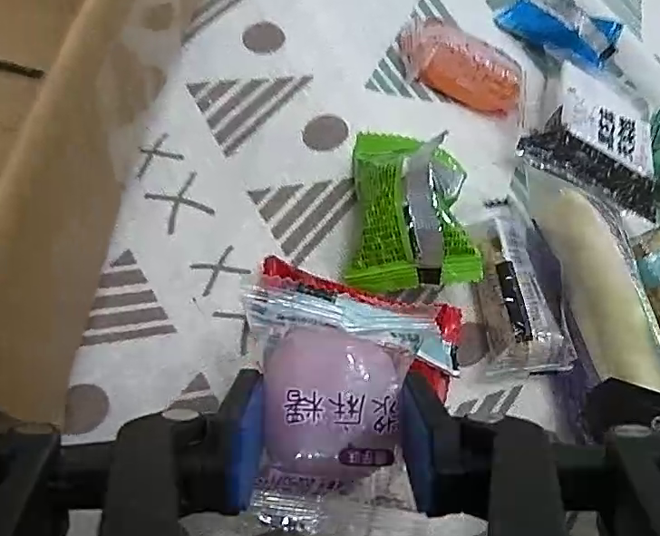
Q1. Estimate how far from the lens the cardboard box at (124, 57) is.
A1. Around 15 cm.

Q2. Not the pixel distance, the real one: how far is the spot at (367, 415) from the cardboard box at (124, 57)?
A2. Around 10 cm.

Q3. What's the depth to the spot at (367, 415)?
A3. Around 14 cm.

Q4. Estimate the real-world distance between the spot at (568, 71) and the spot at (300, 435).
A4. Around 23 cm.

Q5. Using depth, how far is the spot at (248, 38) from the spot at (387, 210)?
A5. Around 9 cm.

Q6. How much distance lies between the spot at (52, 174) and the spot at (415, 375), point to point?
A6. Around 8 cm.

Q7. Would the spot at (248, 38) be more than 17 cm from the camera in this shot? Write 1 for yes and 0 for no.
A7. 1

